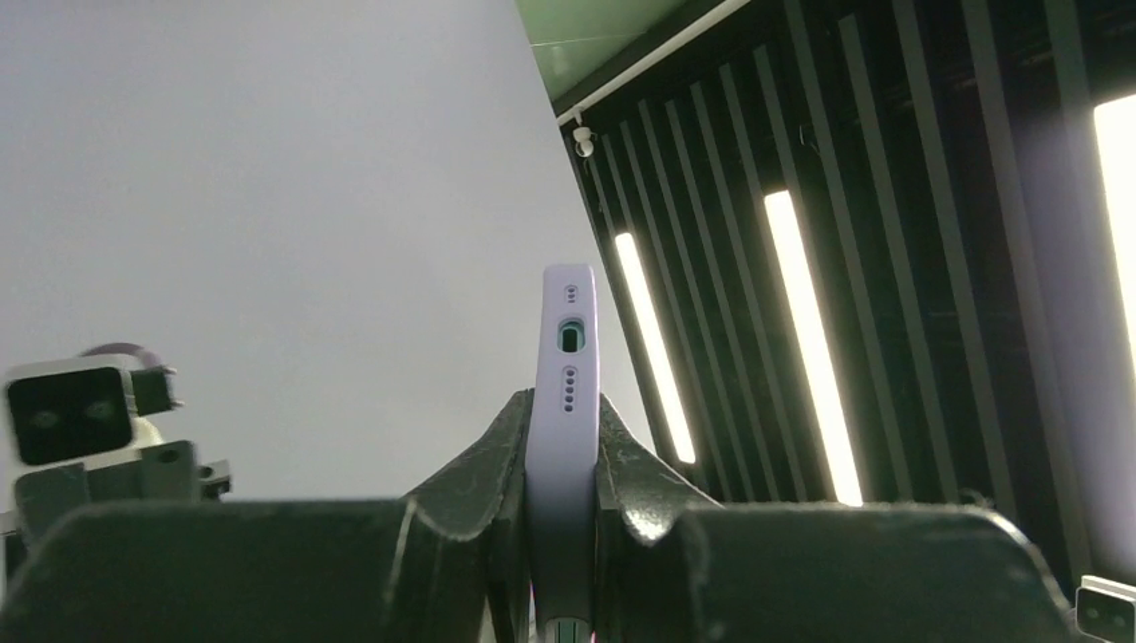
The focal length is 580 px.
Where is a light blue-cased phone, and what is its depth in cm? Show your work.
Location: (561, 452)
Endpoints: (527, 452), (596, 455)
Size in the image = sqrt((596 - 527)^2 + (455 - 452)^2) = 69 px
Physical size ≈ 1.2 cm
Depth = focal length * physical size / size in the image = 580 * 1.2 / 69 = 10.1 cm
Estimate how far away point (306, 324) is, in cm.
76.8
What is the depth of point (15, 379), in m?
0.240
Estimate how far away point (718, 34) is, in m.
1.984
